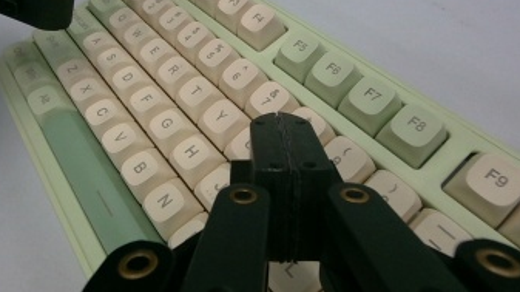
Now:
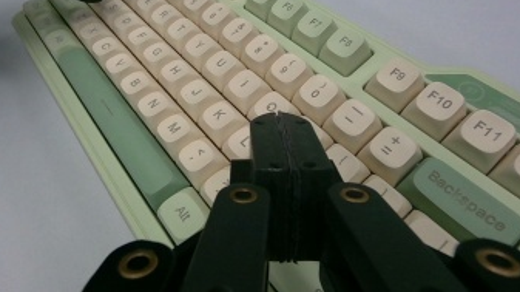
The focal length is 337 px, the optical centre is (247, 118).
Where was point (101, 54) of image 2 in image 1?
[96, 124]
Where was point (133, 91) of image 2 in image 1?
[138, 182]
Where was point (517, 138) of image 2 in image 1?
out of view
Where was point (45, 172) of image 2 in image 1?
[27, 273]
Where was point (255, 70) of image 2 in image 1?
hidden
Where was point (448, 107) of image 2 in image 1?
out of view
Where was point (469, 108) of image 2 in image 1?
out of view
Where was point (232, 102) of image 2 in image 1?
hidden
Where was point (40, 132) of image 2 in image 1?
[23, 214]
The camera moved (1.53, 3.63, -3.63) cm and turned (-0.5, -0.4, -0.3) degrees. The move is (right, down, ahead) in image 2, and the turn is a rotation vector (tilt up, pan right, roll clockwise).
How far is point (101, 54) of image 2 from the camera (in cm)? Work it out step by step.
In image 1: (96, 124)
Lens distortion: small
With the camera's turn undone = (96, 124) rotated by (0.5, 0.4, 0.3) degrees = (99, 120)
Parallax in y = 120 − 54 = 66 px
Pixels from centre = 120 − 118 = 2 px
Depth = (focal length × move down − pixels from centre × move ahead) / parallax = (337 × 3.63 − 2 × (-3.63)) / 66 = (1223.31 − (-7.26)) / 66 = 1230.57 / 66 = 18.6 cm
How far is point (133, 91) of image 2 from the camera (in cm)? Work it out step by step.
In image 1: (138, 182)
Lens distortion: small
With the camera's turn undone = (138, 182) rotated by (0.5, 0.4, 0.3) degrees = (140, 178)
Parallax in y = 178 − 91 = 87 px
Pixels from centre = 178 − 118 = 60 px
Depth = (focal length × move down − pixels from centre × move ahead) / parallax = (337 × 3.63 − 60 × (-3.63)) / 87 = (1223.31 − (-217.8)) / 87 = 1441.11 / 87 = 16.6 cm
